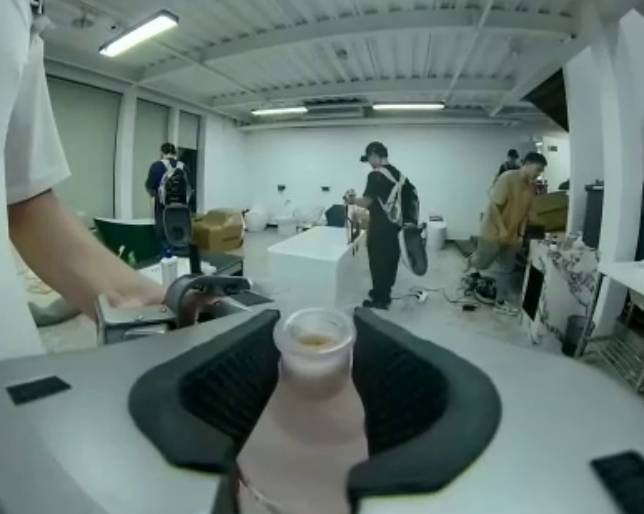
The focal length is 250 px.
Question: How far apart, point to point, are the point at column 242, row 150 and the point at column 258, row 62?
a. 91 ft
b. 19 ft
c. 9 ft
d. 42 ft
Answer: c. 9 ft

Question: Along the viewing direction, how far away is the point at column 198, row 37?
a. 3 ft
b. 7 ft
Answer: b. 7 ft

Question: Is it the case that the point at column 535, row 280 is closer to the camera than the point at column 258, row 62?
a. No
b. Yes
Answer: b. Yes

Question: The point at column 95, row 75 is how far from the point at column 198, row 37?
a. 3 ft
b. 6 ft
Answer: b. 6 ft

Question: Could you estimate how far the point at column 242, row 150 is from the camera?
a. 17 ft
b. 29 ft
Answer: a. 17 ft

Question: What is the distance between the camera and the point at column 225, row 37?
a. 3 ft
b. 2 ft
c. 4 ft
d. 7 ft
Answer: d. 7 ft

